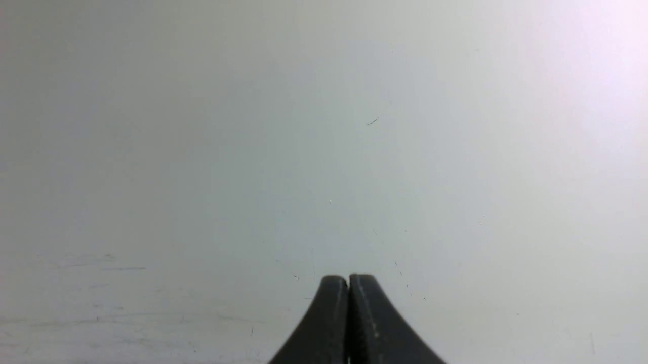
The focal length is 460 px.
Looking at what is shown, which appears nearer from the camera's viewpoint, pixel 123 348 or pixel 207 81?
pixel 207 81

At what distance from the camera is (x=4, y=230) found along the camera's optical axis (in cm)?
103.3

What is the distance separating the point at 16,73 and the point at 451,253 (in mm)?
938

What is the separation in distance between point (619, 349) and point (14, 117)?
120.7cm

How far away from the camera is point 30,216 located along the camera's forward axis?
3.315ft

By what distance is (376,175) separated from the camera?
77.8 centimetres

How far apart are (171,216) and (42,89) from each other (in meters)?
0.377

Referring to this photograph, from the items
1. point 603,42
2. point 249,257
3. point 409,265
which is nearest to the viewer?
point 603,42

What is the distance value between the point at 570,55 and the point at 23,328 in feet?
4.101

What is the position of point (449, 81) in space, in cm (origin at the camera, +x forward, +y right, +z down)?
(72.6, 18.2, -17.2)

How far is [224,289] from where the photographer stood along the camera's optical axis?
2.987 feet

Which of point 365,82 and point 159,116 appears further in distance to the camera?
point 159,116

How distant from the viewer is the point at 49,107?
0.948 metres

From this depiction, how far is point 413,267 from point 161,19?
0.647 metres

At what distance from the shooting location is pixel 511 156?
2.333 feet

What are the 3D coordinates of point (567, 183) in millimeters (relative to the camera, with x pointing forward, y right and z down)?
(693, 350, -10)

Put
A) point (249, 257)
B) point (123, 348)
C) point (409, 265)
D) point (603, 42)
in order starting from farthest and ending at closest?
point (123, 348), point (249, 257), point (409, 265), point (603, 42)

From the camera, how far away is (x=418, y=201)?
763 millimetres

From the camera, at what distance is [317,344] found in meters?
0.086

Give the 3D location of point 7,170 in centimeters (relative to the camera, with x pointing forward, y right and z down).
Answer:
(100.2, -71.1, -4.3)

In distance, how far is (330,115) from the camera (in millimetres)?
789

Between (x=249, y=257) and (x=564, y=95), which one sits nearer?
(x=564, y=95)

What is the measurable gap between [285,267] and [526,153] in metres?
0.462
